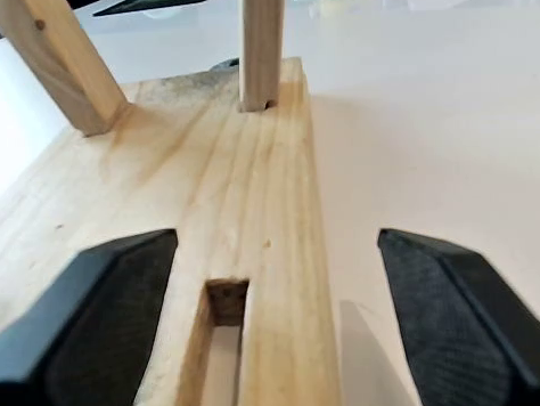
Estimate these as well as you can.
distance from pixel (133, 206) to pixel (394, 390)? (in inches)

Approximately 4 inches

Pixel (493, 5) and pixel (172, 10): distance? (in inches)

Approximately 18 inches

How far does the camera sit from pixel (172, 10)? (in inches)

Approximately 23 inches

